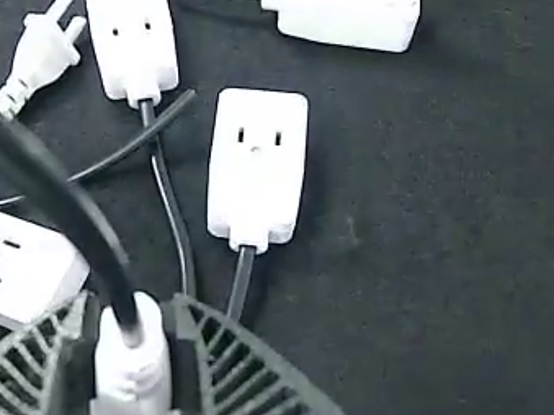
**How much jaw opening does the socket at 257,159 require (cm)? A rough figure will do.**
Approximately 3 centimeters

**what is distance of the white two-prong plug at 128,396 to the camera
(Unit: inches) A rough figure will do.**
Approximately 5 inches

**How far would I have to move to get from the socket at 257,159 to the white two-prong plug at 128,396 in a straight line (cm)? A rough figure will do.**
Approximately 13 centimeters

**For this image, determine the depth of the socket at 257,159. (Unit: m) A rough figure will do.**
Approximately 0.23 meters

